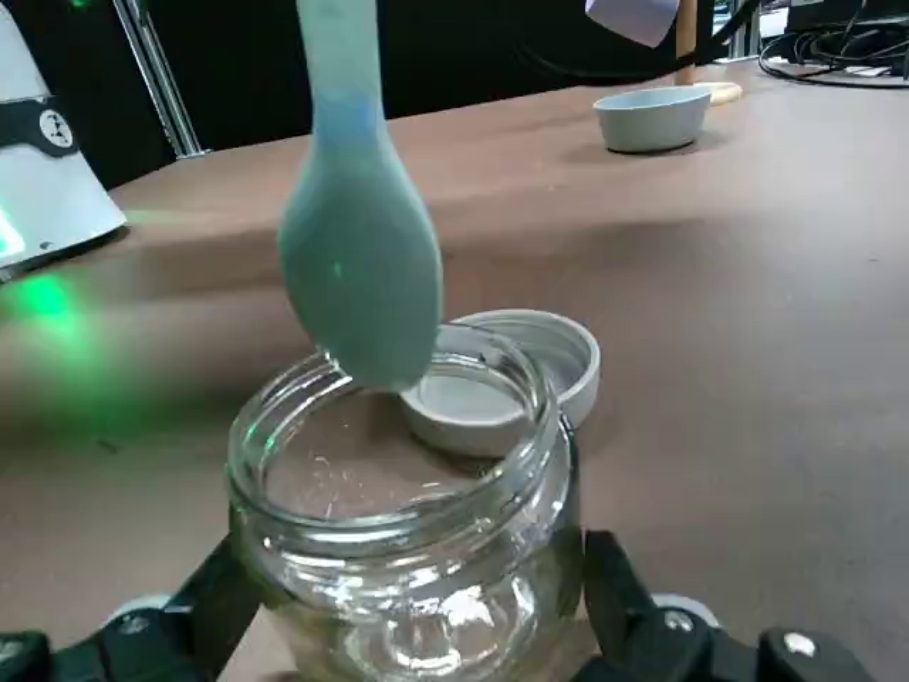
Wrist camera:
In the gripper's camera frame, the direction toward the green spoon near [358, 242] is up.
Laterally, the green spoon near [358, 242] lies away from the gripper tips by 1.8 cm left.
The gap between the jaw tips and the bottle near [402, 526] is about 4.7 cm.
